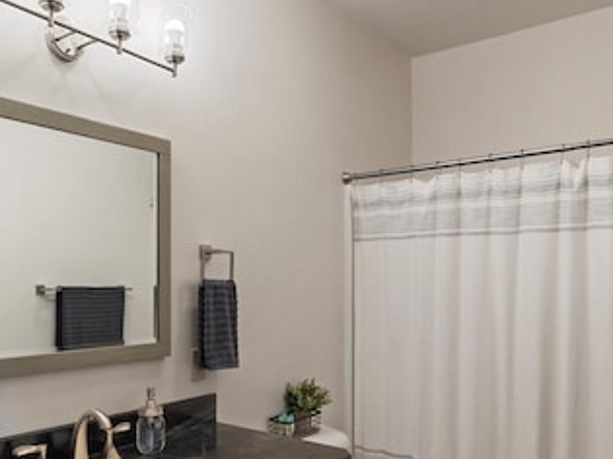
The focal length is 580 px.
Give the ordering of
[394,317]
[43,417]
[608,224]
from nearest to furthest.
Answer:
[43,417] → [608,224] → [394,317]

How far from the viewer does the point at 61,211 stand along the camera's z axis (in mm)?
1615

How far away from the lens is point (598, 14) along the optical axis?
3.09 m

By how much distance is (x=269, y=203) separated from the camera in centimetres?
238

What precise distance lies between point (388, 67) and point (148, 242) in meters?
1.94

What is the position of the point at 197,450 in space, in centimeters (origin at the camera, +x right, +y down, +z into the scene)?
(-32, 65, 163)

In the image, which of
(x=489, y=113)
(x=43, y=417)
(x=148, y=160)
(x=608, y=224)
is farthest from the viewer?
(x=489, y=113)

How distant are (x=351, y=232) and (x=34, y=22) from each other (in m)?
1.67

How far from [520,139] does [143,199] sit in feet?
7.01

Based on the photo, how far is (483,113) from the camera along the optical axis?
130 inches

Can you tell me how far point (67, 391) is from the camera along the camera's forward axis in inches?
61.7

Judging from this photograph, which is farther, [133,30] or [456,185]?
[456,185]

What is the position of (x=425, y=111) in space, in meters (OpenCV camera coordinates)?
(0.65, -0.65, 3.49)

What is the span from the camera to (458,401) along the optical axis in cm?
246

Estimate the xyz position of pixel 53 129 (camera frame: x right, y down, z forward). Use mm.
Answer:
(-707, -275, 1600)

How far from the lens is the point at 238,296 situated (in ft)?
7.11

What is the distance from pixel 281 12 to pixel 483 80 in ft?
4.32

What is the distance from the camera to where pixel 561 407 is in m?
2.25

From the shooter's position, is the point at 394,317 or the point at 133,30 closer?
the point at 133,30

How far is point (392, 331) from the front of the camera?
2.68 metres

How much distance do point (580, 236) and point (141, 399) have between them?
172 cm

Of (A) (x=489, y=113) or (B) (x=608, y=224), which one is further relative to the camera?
(A) (x=489, y=113)

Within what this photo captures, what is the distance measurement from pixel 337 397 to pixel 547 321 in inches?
37.9
